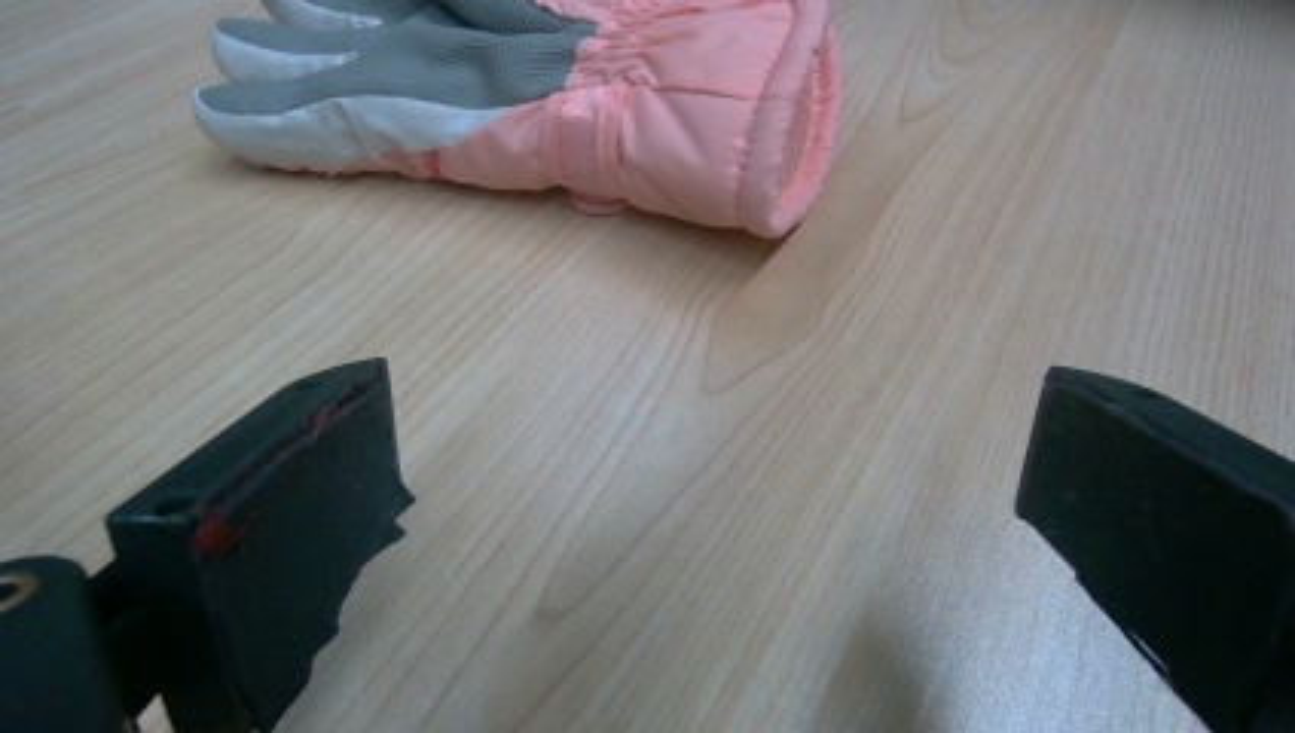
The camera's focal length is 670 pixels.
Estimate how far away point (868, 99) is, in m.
0.23
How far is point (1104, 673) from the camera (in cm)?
10.8
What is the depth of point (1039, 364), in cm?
15.0
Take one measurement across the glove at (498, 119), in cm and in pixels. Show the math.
Actual span ≈ 19.1 cm
Edges: (196, 119), (835, 119)
Apparent span = 835 - 196 = 639 px
